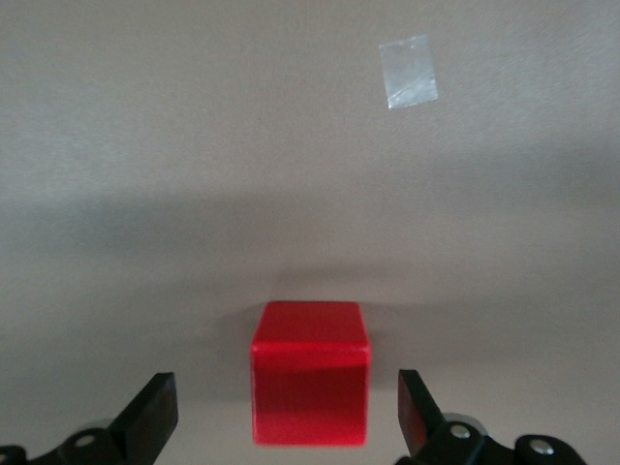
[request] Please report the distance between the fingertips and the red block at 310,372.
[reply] 1.5 cm
